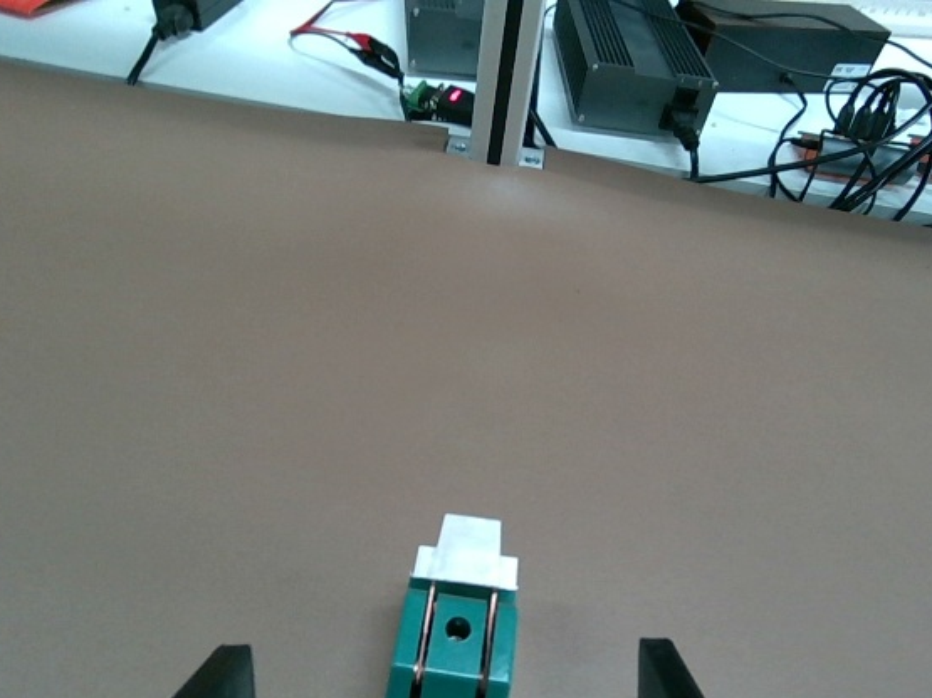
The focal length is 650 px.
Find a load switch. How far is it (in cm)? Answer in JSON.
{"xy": [449, 673], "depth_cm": 21.3}
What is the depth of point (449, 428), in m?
0.34
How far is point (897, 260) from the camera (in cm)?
49.8
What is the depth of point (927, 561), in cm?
32.2
